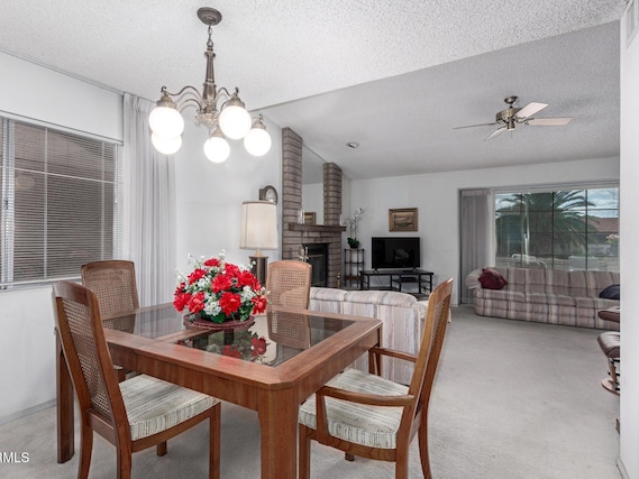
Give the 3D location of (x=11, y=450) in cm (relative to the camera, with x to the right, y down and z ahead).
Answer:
(-178, 122, 196)

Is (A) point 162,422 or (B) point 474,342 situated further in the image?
(B) point 474,342

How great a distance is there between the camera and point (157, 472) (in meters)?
1.77

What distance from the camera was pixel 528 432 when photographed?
2234 mm

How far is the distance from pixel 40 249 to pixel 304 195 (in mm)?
4745

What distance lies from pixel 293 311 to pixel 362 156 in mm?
4319

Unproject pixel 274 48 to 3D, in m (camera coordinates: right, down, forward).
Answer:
(-0.30, -1.25, 2.28)

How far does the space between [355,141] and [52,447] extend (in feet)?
15.9

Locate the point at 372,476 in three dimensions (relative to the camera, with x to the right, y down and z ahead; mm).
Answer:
(268, 1212, 1791)

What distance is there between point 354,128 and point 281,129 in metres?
1.04

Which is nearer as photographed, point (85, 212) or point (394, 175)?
point (85, 212)

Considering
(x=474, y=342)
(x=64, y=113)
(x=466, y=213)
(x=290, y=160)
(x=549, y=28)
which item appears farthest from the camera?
(x=466, y=213)

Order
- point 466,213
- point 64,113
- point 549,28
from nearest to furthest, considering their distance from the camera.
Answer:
point 549,28
point 64,113
point 466,213

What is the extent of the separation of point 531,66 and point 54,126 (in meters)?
3.98

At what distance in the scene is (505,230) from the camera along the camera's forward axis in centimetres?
645

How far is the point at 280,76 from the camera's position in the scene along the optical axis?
2691mm

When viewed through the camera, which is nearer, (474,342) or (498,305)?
(474,342)

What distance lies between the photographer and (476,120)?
14.5ft

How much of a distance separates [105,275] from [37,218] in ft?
2.50

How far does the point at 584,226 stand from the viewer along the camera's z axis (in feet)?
19.4

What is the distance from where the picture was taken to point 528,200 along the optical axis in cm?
627

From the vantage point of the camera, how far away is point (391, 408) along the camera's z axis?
1.53 meters

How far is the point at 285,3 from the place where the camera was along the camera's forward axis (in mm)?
1831
